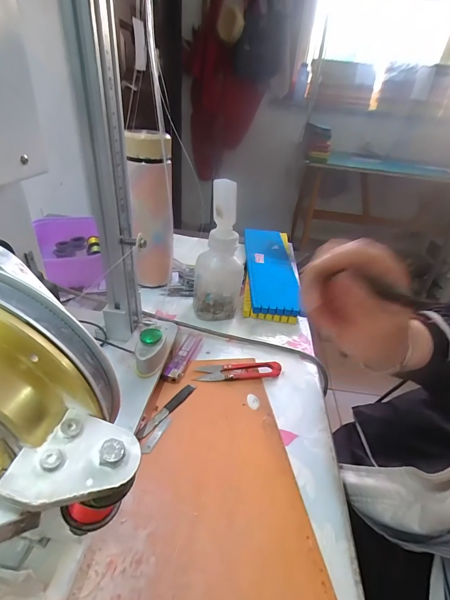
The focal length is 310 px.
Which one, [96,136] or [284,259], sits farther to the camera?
[284,259]

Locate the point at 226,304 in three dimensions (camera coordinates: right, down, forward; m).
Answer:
(0.002, 0.007, 0.435)

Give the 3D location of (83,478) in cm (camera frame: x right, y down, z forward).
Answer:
(-5.3, 6.6, 11.4)

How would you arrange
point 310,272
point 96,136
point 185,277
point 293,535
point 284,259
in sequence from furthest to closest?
point 284,259 → point 185,277 → point 96,136 → point 293,535 → point 310,272

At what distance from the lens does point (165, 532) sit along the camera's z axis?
0.741 feet

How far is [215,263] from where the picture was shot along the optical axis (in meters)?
0.405

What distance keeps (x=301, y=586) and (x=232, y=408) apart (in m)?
0.146

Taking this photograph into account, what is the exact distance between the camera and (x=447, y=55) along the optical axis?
1.716 metres

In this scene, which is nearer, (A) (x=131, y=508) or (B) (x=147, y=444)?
(A) (x=131, y=508)

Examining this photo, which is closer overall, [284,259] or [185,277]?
[185,277]

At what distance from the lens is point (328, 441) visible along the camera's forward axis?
0.989 feet

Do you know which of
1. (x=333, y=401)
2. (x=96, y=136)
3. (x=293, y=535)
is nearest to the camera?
(x=293, y=535)

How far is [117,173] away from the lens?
28.1cm

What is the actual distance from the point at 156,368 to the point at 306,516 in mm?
190

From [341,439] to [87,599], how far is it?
36.4 cm

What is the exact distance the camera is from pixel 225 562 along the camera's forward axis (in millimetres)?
213

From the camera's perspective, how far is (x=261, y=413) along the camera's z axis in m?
0.318

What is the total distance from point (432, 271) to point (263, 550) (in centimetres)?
200.6

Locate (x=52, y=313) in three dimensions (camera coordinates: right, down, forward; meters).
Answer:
(-0.072, 0.006, 0.128)

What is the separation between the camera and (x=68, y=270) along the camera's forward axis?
45.6 cm

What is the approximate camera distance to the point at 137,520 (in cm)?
23.1

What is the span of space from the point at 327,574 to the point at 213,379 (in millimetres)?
189

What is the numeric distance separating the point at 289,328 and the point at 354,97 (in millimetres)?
1800
